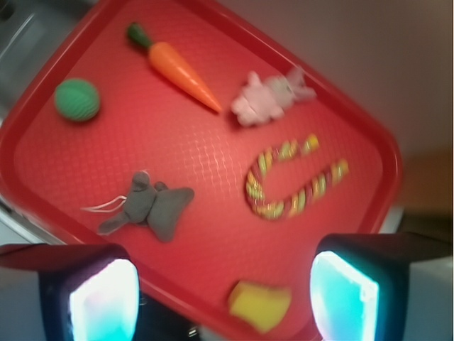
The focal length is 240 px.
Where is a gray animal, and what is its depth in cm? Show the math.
Pixel: (157, 206)
Edge pixels: (124, 201), (175, 226)
Apparent size = sqrt((175 - 124)^2 + (226 - 201)^2) = 57 px
Actual size: about 5.2 cm
Depth = focal length * actual size / apparent size = 240 * 5.2 / 57 = 21.9 cm
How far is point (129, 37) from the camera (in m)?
0.246
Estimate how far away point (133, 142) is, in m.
0.247
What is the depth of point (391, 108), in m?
0.298
